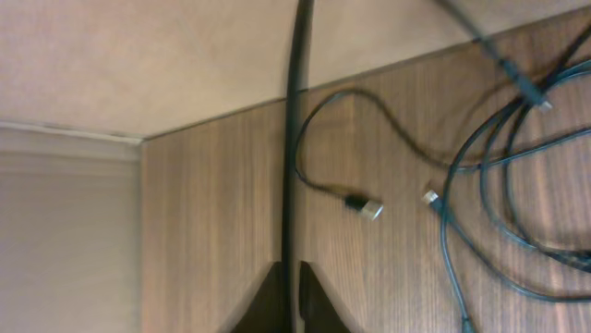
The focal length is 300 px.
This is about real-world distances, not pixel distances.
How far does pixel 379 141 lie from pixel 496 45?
0.340ft

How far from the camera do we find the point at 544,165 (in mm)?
186

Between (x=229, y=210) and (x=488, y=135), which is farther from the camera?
(x=229, y=210)

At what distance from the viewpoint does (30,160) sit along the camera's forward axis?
0.40m

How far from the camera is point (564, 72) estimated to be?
18.2cm

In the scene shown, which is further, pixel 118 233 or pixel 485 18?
pixel 118 233

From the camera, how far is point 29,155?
1.309ft

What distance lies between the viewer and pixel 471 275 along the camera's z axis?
20.6 cm

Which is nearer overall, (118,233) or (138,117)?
(138,117)

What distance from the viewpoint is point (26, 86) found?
27.6cm

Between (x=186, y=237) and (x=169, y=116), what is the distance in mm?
163

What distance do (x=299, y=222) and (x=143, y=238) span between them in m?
0.31

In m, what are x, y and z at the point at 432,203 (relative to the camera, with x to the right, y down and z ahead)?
(0.105, 0.028, 0.223)

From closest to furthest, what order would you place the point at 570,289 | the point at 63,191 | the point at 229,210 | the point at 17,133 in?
1. the point at 570,289
2. the point at 229,210
3. the point at 17,133
4. the point at 63,191

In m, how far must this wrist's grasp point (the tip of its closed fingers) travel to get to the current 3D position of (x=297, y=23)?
0.16

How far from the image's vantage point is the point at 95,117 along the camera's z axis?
14.86 inches

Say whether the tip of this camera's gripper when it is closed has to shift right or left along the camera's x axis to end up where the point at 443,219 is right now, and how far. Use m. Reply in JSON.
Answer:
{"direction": "right", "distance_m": 0.111}

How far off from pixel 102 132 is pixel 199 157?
175 millimetres

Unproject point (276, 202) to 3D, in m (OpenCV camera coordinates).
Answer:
(-0.017, 0.038, 0.315)

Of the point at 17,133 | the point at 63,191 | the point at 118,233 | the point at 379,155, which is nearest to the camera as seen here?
the point at 379,155

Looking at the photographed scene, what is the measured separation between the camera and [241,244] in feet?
1.12

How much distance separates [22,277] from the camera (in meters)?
0.38

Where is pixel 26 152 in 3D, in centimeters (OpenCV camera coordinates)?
(-35.7, -1.8, 39.7)

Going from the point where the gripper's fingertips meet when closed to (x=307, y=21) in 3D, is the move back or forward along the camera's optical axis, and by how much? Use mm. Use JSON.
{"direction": "forward", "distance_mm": 98}

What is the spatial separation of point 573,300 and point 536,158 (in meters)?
0.08

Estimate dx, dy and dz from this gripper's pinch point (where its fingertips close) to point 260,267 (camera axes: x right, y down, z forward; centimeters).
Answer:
(-3.4, 7.5, 22.8)

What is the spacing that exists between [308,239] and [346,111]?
12.5cm
